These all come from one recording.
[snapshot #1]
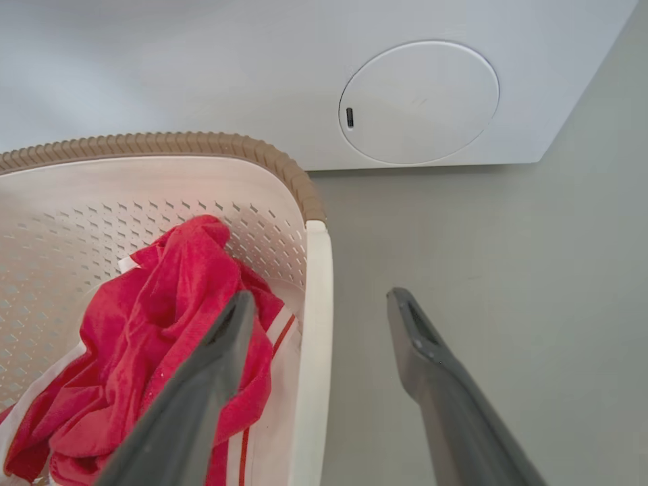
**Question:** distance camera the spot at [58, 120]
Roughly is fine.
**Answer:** 248 millimetres

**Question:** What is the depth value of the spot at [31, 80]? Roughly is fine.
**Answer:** 210 millimetres

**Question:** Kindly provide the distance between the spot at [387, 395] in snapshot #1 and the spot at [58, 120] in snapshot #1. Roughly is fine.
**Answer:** 343 millimetres

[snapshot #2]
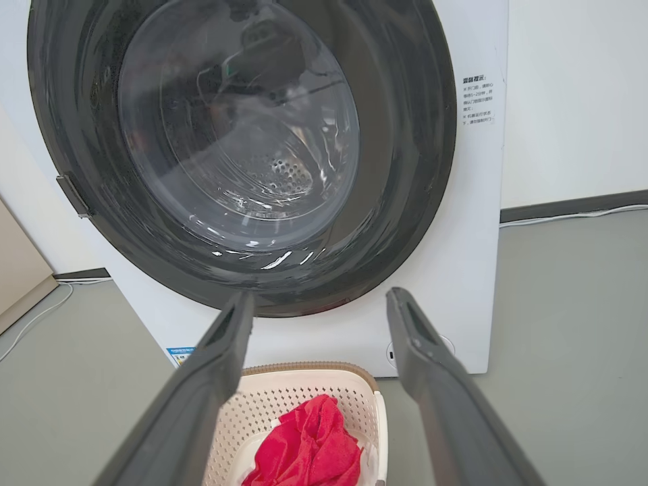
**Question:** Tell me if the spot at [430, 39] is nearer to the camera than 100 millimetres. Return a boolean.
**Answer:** False

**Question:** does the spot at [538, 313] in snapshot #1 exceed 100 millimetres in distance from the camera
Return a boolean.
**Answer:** True

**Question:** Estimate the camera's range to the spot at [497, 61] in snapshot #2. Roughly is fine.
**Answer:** 262 millimetres

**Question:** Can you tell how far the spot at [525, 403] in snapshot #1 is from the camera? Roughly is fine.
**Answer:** 254 millimetres

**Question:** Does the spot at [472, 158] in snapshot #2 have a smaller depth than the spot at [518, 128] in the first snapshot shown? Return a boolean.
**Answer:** False

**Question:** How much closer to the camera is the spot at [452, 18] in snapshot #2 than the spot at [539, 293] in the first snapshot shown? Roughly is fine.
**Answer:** 39 millimetres

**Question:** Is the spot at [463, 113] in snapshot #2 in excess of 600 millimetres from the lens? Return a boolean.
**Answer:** False

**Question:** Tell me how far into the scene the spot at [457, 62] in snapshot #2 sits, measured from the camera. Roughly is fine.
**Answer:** 264 millimetres

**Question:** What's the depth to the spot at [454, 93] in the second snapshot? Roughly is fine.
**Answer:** 250 millimetres

